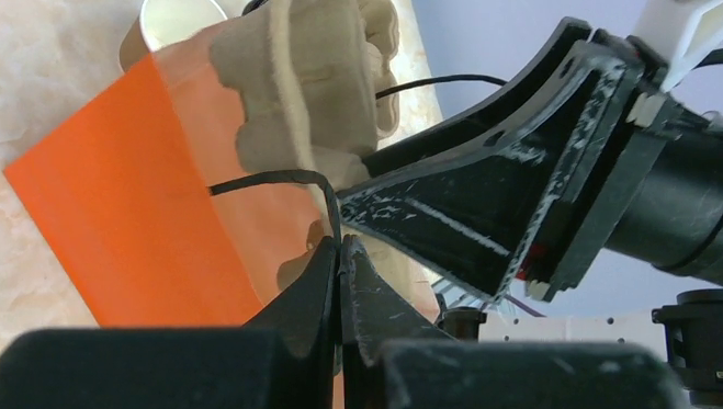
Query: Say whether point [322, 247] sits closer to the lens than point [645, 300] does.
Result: yes
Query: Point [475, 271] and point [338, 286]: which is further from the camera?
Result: point [475, 271]
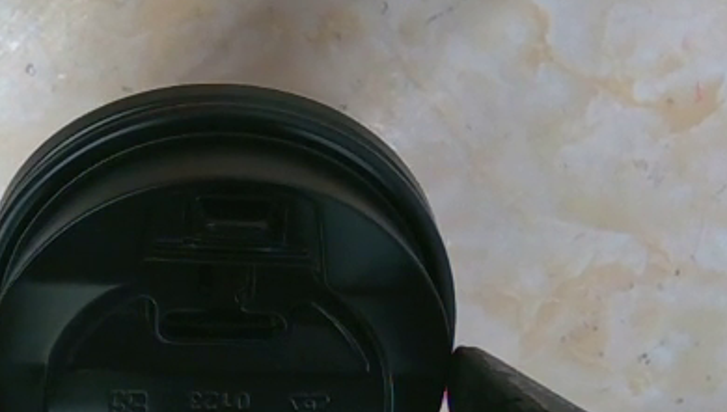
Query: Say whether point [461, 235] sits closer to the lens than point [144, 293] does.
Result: no
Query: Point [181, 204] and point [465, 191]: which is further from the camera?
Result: point [465, 191]
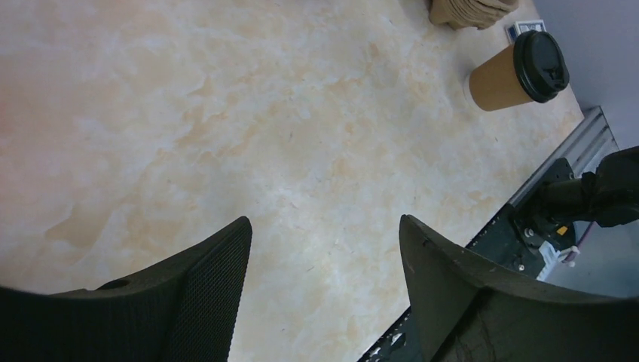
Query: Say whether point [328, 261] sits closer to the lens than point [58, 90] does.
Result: no
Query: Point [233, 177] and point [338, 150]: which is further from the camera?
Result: point [338, 150]
